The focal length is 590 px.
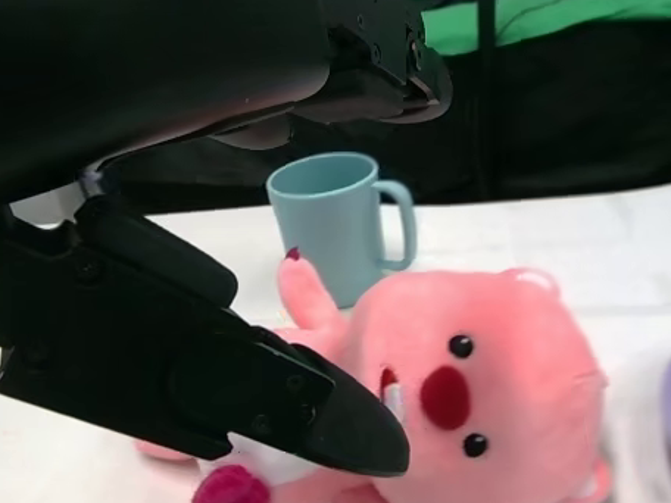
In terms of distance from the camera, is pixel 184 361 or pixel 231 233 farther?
pixel 231 233

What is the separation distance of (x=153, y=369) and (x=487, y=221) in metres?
0.45

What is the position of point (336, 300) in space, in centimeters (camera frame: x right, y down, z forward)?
(0.1, 3.6, 42.7)

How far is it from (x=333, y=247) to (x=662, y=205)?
30.1cm

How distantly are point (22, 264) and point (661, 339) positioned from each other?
1.214ft

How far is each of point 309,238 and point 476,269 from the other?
0.458 ft

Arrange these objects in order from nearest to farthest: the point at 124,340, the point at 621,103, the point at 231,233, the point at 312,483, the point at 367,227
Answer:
the point at 124,340 < the point at 312,483 < the point at 367,227 < the point at 231,233 < the point at 621,103

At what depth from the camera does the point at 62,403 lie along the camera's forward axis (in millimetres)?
93

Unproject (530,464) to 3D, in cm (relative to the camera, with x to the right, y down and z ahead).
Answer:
(7.8, 8.6, 23.5)

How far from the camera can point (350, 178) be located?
1.423 feet

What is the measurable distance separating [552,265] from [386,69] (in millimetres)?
369

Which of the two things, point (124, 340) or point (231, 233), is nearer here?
point (124, 340)

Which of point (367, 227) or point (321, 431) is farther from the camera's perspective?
point (367, 227)

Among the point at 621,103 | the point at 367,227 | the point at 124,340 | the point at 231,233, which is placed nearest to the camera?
the point at 124,340

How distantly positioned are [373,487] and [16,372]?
0.20 metres

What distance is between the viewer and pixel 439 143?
2.946 feet

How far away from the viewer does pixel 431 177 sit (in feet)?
3.04

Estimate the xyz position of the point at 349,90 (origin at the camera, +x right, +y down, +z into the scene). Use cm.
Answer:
(0.3, -3.3, 11.7)

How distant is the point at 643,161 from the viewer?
78.8 centimetres

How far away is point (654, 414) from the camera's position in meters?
0.31

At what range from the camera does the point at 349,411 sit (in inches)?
4.61

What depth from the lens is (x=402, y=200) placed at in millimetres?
401

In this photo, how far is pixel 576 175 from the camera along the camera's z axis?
2.721 feet
